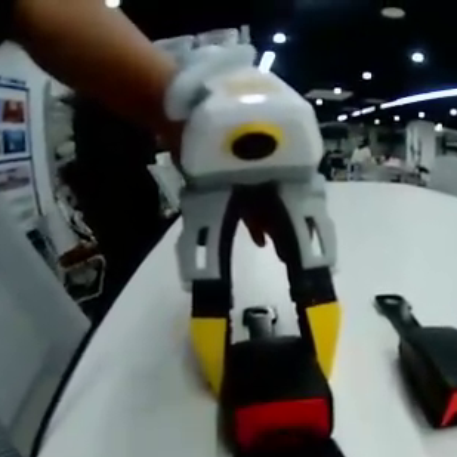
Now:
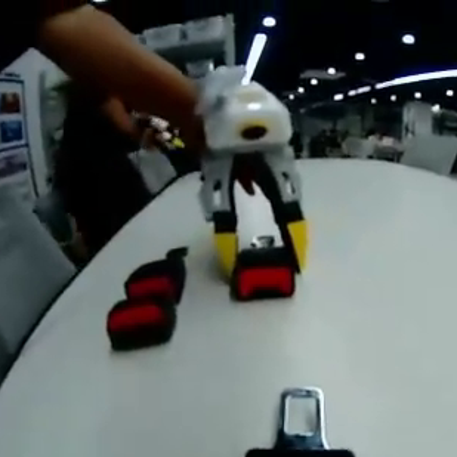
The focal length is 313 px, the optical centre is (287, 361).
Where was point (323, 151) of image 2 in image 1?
[328, 173]
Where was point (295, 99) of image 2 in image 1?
hidden
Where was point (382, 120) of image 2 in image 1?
[384, 141]
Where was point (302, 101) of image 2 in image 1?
hidden
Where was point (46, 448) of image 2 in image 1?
out of view
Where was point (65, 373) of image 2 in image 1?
out of view
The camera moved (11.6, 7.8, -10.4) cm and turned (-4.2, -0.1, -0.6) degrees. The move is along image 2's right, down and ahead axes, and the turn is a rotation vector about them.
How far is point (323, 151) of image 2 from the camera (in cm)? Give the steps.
In image 1: (328, 173)
Lens distortion: too large to triangulate
Estimated depth ≈ 489.7 cm
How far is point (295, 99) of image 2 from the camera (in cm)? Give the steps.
In image 1: hidden, so can't triangulate
Estimated depth ≈ 467.0 cm
